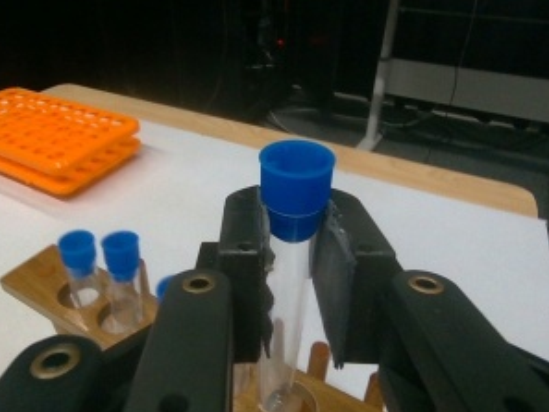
Between the wooden rack at (x=45, y=281) and the blue cap at (x=296, y=187), which is at greater depth? Answer: the wooden rack
What's the range from the camera to the spot at (x=320, y=235)? Round it. Answer: ~9 centimeters
Q: distance between the blue cap at (x=296, y=187) and the wooden rack at (x=45, y=281)? Round it. Answer: ~19 centimeters
Please report the distance between the lens and the spot at (x=305, y=270). Round it. Answer: ~9 centimeters
Estimate how far from the lens the spot at (x=132, y=102) is. Round it. Answer: ~67 centimeters
From the camera, how far is the spot at (x=361, y=82)? Round it. Answer: ~219 centimeters
